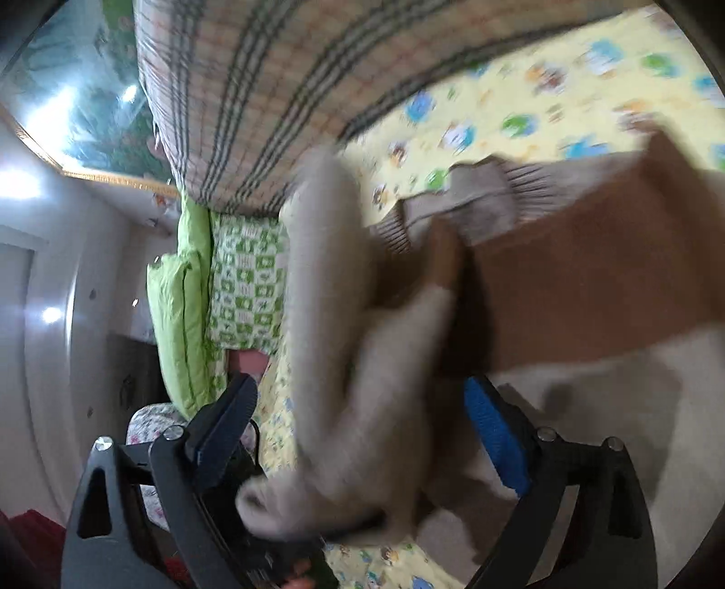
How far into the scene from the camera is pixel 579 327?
0.110 meters

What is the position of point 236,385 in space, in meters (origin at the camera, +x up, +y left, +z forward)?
(-0.033, 0.048, 0.098)

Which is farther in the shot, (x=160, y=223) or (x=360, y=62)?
(x=160, y=223)

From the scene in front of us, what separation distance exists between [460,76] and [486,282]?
0.182 m

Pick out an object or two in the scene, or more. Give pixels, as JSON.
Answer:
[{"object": "brown band", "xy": [588, 280]}]

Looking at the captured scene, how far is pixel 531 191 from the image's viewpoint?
0.430 ft

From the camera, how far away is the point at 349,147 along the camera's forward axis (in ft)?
1.030

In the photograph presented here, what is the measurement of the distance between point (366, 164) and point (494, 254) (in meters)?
0.210

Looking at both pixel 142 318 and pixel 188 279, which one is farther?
pixel 142 318

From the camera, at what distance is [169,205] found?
145.0 cm

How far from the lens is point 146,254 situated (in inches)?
88.40

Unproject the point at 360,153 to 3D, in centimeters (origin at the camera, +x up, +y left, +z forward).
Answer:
(17.4, -0.1, 30.1)

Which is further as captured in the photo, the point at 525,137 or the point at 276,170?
the point at 276,170

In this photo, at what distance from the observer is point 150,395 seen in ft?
7.953

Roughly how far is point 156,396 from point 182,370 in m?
2.787

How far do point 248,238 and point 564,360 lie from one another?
672mm

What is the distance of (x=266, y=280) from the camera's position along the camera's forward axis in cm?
65.3

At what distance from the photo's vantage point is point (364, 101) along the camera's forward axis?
24.8 cm
